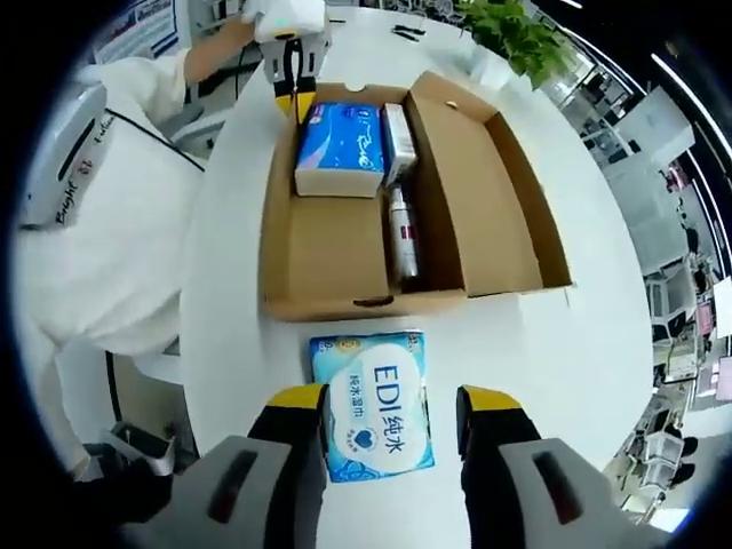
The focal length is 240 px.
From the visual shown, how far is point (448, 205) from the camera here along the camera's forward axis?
8.02 inches

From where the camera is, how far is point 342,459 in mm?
154

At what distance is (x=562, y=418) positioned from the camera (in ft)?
0.87

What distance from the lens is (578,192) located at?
1.491 feet

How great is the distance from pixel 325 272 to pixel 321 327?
0.192 ft

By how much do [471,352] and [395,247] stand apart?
0.499 feet

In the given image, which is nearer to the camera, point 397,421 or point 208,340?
point 397,421

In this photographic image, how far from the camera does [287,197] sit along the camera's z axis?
0.24 metres

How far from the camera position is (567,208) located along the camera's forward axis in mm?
411

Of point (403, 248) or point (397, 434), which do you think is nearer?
point (397, 434)

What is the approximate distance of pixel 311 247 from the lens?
0.846 ft

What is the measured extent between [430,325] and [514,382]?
5.77 inches

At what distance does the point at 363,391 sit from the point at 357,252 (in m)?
0.15

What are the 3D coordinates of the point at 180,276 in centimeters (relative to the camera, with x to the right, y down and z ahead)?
(-25.2, -0.4, 21.3)

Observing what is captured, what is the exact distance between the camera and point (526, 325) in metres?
0.29

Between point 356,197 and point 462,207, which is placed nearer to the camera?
point 462,207

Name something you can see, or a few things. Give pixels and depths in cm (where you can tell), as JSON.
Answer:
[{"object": "blue tissue pack", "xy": [340, 145], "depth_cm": 23.9}, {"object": "white table", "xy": [572, 378], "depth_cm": 29.1}, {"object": "green plant", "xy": [515, 34]}, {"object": "brown shoe box", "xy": [343, 257], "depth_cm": 26.2}, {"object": "slim bottle", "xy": [400, 235], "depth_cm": 25.3}]

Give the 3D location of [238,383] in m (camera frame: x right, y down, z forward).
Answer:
(-0.156, 0.110, 0.201)
